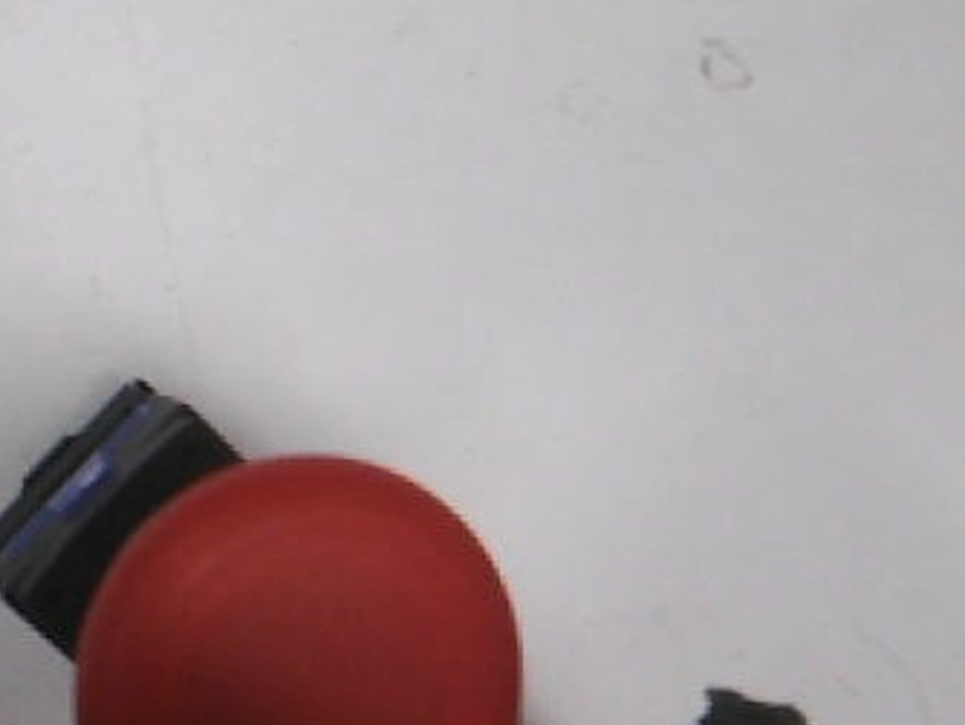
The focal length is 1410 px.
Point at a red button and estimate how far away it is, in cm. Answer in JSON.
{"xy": [301, 651], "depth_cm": 11.6}
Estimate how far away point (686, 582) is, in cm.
21.5
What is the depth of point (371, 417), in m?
0.197
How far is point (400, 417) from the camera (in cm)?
19.8
